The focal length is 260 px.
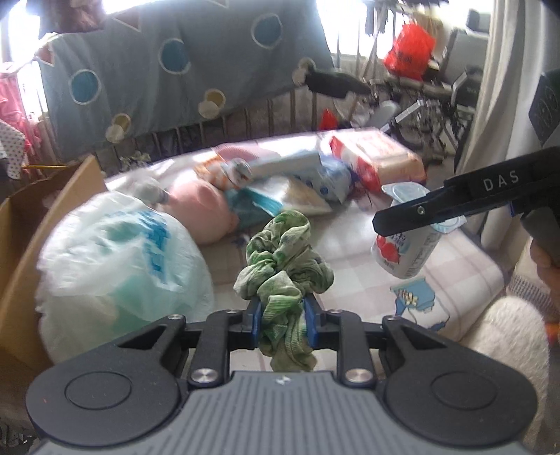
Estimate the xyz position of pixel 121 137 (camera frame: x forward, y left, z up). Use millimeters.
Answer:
(1251, 951, 595)

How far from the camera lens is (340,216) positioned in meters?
0.375

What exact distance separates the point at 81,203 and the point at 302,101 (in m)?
1.519

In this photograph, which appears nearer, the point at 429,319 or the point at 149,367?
the point at 149,367

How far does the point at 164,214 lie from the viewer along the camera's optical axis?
223 mm

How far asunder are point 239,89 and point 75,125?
3.368 feet

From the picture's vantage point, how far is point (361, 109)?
4.893 feet

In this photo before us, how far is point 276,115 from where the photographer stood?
1.534 m

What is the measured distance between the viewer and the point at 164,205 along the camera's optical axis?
26.4 centimetres

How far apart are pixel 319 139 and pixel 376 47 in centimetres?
130.6

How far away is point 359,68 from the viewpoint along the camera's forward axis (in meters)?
1.411

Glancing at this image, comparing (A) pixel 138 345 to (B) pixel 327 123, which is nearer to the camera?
(A) pixel 138 345

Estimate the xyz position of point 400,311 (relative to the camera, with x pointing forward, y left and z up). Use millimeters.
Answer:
(247, -124, -77)

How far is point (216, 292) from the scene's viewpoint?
0.917ft

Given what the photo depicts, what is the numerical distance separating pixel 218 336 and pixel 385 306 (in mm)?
219

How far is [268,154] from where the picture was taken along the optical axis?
0.455 m

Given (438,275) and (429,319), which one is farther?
(438,275)

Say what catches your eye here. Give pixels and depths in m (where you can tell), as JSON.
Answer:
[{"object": "crumpled green cloth", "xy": [283, 258], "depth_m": 0.142}, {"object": "bed", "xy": [454, 279], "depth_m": 0.269}, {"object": "pink plush toy", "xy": [207, 210], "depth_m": 0.273}, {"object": "big white plastic bag", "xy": [116, 258], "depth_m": 0.144}, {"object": "cardboard box", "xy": [21, 238]}]
